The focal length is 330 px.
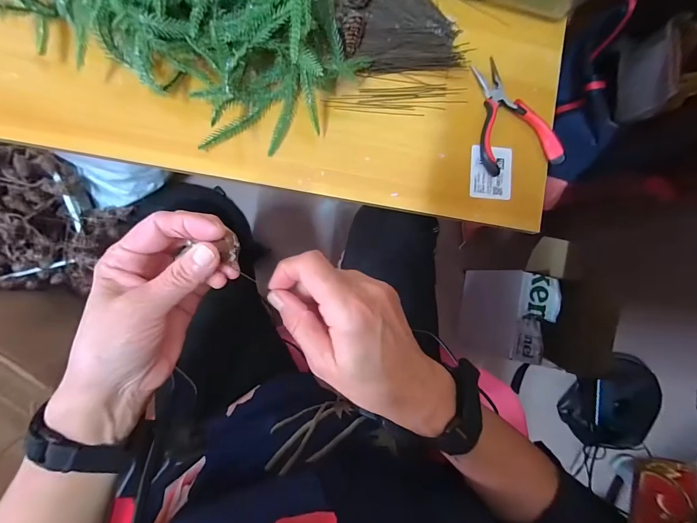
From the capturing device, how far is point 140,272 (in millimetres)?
210

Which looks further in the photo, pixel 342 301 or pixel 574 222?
pixel 574 222

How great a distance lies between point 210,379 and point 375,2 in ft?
1.523

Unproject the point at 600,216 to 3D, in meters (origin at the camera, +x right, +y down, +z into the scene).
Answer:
(0.561, -0.099, 0.738)

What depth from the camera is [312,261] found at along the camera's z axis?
0.208 metres

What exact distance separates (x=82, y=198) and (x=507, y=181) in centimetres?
81.8

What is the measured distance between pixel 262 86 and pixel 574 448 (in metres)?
1.172

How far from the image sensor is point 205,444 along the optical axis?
1.038 ft

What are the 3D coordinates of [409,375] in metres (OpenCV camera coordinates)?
(0.040, 0.075, 0.216)

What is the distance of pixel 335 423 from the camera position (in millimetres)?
305

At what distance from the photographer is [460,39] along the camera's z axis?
0.376 m

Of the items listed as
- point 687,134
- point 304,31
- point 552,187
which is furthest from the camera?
point 552,187

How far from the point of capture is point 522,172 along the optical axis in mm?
379

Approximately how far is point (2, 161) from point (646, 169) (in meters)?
1.180

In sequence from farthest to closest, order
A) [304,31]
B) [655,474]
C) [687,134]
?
[687,134]
[655,474]
[304,31]

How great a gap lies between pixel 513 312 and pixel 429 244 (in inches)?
12.73

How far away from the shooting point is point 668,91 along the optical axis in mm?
514

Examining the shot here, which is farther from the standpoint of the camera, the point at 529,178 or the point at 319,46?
the point at 529,178

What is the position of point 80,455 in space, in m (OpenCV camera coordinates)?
(-0.165, 0.119, 0.203)

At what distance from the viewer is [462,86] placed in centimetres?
36.7

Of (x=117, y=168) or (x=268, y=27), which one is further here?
(x=117, y=168)

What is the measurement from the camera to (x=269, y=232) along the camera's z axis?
0.881 metres

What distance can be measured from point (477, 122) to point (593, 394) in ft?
2.963
